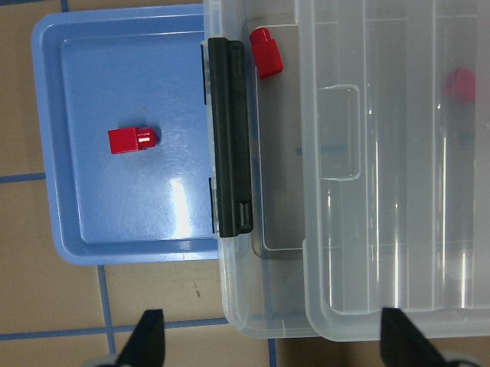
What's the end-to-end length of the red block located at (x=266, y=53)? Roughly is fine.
Best guess, 6 centimeters.
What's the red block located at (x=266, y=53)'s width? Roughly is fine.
Probably around 3 centimeters.
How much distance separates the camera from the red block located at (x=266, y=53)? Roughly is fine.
The red block located at (x=266, y=53) sits about 44 centimeters away.
